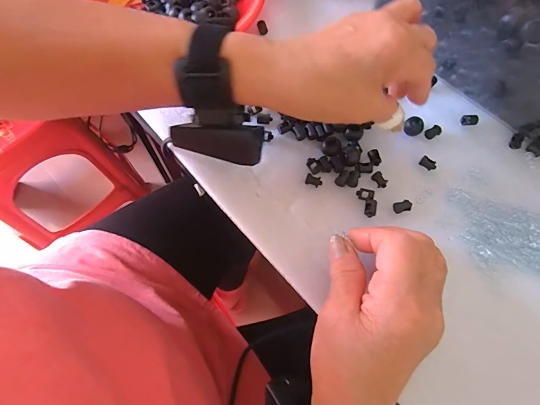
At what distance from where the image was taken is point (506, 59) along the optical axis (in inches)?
11.21

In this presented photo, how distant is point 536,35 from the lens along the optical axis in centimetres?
25.4

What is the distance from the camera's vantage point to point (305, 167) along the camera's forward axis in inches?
12.14

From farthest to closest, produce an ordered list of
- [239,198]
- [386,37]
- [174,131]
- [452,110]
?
[452,110] → [239,198] → [174,131] → [386,37]

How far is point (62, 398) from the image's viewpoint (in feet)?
0.64

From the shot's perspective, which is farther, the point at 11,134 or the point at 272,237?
the point at 11,134

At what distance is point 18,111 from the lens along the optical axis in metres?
0.23

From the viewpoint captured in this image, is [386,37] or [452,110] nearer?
[386,37]

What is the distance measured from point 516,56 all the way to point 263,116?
0.21m

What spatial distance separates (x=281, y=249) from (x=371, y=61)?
0.502 ft

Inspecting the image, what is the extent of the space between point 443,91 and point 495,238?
153 mm

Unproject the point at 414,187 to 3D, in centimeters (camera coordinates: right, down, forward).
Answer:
(12.6, -1.3, 30.1)

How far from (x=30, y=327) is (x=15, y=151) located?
0.63 meters

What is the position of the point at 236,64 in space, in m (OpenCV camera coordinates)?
(-0.021, -0.088, 0.221)

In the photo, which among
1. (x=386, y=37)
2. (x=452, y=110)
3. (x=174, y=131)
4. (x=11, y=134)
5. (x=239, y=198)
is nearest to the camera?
(x=386, y=37)

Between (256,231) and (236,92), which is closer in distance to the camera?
(236,92)

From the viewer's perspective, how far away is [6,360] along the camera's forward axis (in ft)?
0.60

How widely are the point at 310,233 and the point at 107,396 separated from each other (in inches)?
7.13

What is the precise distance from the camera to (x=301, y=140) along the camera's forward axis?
0.32 meters

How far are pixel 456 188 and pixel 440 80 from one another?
0.12 meters

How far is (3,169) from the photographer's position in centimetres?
69.0

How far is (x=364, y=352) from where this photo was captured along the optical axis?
192 millimetres

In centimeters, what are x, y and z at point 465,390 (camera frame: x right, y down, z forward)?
(13.7, 13.2, 24.3)
